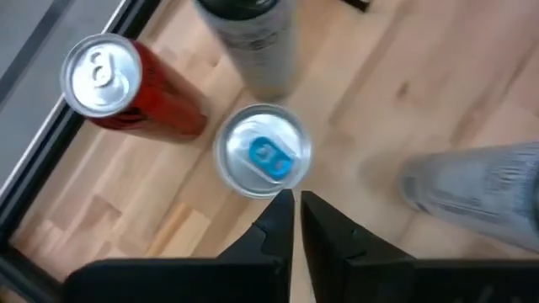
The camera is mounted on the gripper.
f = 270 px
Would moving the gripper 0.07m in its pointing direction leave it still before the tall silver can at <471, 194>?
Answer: No.
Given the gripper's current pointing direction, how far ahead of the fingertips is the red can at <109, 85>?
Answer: 7.7cm.
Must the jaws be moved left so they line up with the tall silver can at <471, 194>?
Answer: No.
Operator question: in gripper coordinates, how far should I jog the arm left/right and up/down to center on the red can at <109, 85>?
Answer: 11.1cm to the left, 3.8cm up.
